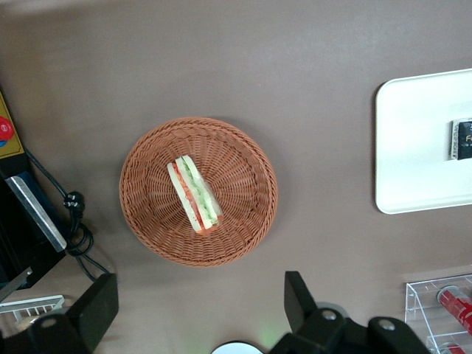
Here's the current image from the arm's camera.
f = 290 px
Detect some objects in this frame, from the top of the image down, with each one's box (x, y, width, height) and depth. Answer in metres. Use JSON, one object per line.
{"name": "white tray", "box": [376, 69, 96, 145], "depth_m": 0.567}
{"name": "brown wicker basket", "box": [119, 117, 159, 150], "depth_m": 0.560}
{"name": "red emergency stop button", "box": [0, 117, 15, 24], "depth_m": 0.485}
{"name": "sandwich", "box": [167, 156, 56, 79], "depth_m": 0.482}
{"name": "clear plastic container", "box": [405, 274, 67, 80], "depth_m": 0.676}

